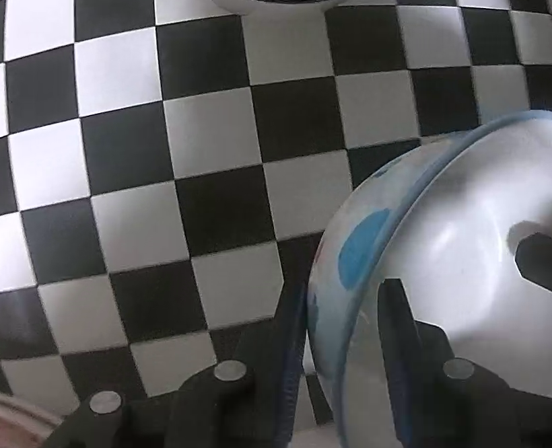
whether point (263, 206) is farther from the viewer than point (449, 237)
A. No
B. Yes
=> B.
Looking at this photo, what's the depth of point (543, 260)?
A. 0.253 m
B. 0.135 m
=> B.
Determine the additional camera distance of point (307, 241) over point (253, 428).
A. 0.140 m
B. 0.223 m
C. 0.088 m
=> A.
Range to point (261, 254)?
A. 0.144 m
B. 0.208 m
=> B.
